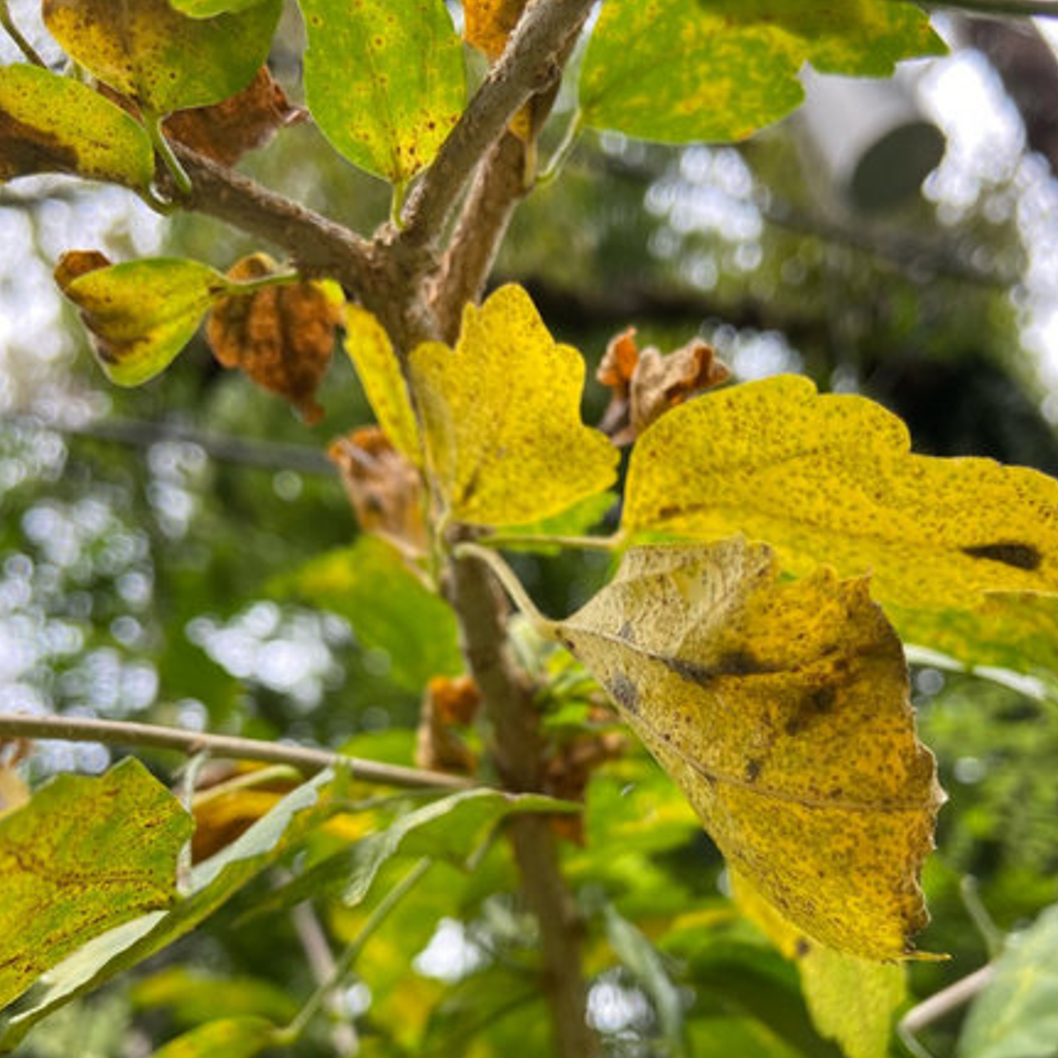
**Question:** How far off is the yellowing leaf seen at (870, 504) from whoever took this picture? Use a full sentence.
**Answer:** From the look of it, the yellowing leaf seen at (870, 504) is 23.1 centimeters from the camera.

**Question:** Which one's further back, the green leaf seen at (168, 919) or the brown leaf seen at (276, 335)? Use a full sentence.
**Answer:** Between the green leaf seen at (168, 919) and the brown leaf seen at (276, 335), the one lying at greater depth is the brown leaf.

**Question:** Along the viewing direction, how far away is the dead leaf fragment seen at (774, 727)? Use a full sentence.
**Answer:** The z-distance from the camera to the dead leaf fragment seen at (774, 727) is 19.7 centimeters.

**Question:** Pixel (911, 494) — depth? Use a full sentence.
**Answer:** The z-distance from the camera to pixel (911, 494) is 22.8 centimeters.

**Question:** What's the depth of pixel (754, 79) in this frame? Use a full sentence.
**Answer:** The camera is separated from pixel (754, 79) by 25.3 centimeters.

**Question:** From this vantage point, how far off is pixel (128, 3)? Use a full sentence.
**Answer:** From the viewpoint of this photo, pixel (128, 3) is 21.7 centimeters away.

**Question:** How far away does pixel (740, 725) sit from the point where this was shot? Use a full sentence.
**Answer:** Pixel (740, 725) sits 19.8 centimeters from the camera.

